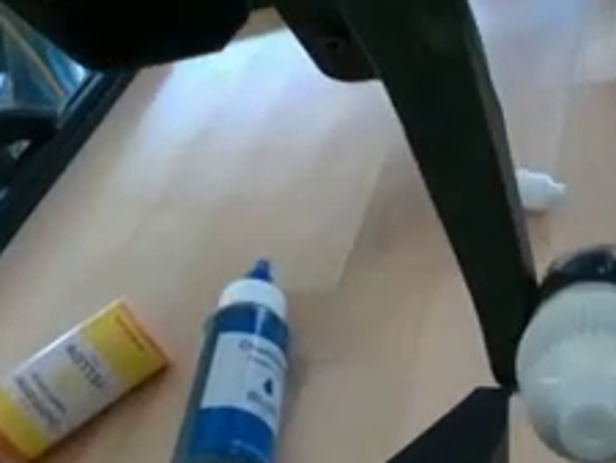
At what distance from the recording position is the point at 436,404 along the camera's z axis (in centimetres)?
32.2

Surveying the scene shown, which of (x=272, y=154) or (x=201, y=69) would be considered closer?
(x=272, y=154)

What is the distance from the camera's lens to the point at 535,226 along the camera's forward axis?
1.223 ft

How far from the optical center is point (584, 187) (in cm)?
37.8

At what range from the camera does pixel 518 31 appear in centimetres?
50.9

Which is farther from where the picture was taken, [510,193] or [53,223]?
[53,223]

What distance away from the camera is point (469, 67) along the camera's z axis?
115mm

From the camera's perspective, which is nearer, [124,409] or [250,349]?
[250,349]

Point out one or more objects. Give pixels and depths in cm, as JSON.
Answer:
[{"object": "blue bottle", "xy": [236, 395], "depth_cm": 32.9}]

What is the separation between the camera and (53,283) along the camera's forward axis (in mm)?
513

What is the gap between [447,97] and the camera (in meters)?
0.12

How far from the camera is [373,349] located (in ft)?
1.18

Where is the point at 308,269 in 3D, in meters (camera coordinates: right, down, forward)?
(0.001, 0.018, 0.420)

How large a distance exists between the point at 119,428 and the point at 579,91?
0.876 ft

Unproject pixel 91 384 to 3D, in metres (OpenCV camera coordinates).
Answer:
(-0.087, 0.064, 0.389)

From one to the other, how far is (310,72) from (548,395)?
50.2cm

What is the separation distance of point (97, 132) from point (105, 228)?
5.32 inches

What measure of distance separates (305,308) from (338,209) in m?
0.07
